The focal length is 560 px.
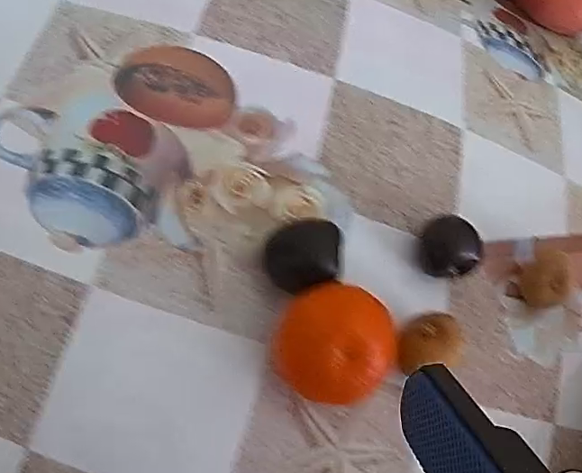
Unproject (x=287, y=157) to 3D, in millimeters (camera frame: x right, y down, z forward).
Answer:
(-1, -32, 225)

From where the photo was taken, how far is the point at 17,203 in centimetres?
18.7

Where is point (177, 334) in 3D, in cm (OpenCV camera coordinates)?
(-3.8, 3.4, 18.6)

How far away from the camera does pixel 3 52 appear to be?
0.683 ft

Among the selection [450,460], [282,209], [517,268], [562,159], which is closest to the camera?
[450,460]

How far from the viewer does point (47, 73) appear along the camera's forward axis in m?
0.210

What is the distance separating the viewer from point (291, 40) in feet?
0.809

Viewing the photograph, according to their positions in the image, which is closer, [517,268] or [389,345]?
[389,345]

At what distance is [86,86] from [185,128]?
46 mm

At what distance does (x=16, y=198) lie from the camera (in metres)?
0.187

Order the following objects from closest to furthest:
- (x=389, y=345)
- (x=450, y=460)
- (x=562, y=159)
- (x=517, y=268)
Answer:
(x=450, y=460) → (x=389, y=345) → (x=517, y=268) → (x=562, y=159)

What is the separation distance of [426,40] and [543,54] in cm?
9.0

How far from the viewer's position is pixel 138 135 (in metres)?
0.210

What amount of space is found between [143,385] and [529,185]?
0.198 m

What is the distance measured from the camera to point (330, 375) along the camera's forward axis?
16.7cm

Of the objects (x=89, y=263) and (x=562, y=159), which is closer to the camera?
(x=89, y=263)

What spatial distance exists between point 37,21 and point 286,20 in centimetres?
11.7

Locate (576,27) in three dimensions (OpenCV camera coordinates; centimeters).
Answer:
(18.5, -12.2, 29.6)

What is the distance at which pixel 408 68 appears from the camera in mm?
259

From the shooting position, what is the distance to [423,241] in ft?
0.703

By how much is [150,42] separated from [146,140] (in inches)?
2.01

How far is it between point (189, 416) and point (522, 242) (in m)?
0.164

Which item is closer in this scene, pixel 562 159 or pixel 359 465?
pixel 359 465
